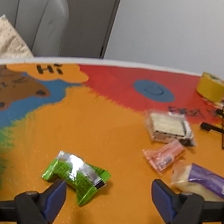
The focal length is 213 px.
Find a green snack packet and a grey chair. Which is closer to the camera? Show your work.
Green snack packet: pixel (77, 175), depth ~ 20.2 cm
Grey chair: pixel (18, 17), depth ~ 78.8 cm
Depths: 20.2 < 78.8
Closer to the camera: green snack packet
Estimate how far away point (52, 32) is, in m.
0.803
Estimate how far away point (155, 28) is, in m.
1.299
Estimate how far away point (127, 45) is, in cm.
164.7
